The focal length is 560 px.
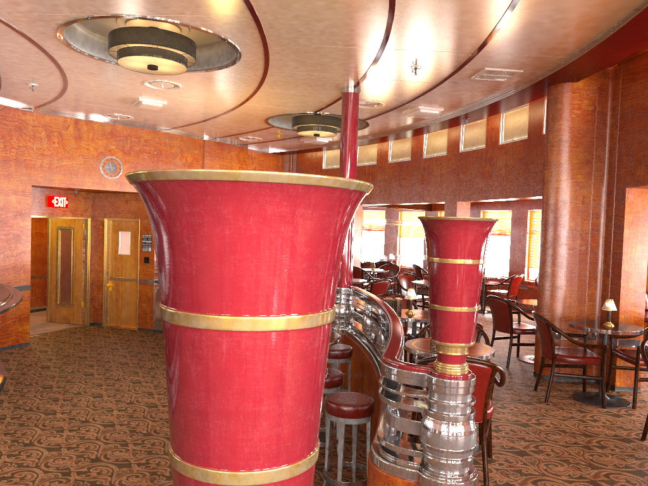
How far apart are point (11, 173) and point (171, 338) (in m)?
8.66

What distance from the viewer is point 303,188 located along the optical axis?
0.75m

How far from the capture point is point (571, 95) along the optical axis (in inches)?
231

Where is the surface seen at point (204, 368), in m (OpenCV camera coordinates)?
(-0.17, 0.17, 0.80)

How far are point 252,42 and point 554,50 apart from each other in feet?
8.87

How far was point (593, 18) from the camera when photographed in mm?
4252

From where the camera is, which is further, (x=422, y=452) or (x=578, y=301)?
(x=578, y=301)

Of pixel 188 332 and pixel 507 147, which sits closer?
pixel 188 332

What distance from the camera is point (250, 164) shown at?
11.8 m

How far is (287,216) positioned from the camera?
76cm

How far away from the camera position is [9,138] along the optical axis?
8.16 metres

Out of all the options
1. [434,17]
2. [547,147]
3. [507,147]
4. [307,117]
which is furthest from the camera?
[307,117]

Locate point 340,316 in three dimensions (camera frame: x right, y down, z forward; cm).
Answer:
(19, 78, 664)

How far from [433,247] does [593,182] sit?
4037 millimetres

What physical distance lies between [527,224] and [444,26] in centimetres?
760

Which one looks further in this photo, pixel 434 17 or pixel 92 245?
pixel 92 245

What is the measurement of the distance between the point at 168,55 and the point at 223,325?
488cm

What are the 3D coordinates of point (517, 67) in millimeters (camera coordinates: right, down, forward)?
(1922, -1817, 5559)

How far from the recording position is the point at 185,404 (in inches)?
32.3

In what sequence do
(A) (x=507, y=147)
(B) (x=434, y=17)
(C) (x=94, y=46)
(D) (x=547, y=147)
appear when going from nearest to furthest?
(B) (x=434, y=17) → (C) (x=94, y=46) → (D) (x=547, y=147) → (A) (x=507, y=147)

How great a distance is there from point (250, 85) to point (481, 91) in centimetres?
271

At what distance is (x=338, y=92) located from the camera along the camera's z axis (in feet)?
22.4

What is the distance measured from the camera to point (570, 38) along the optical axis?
15.4ft
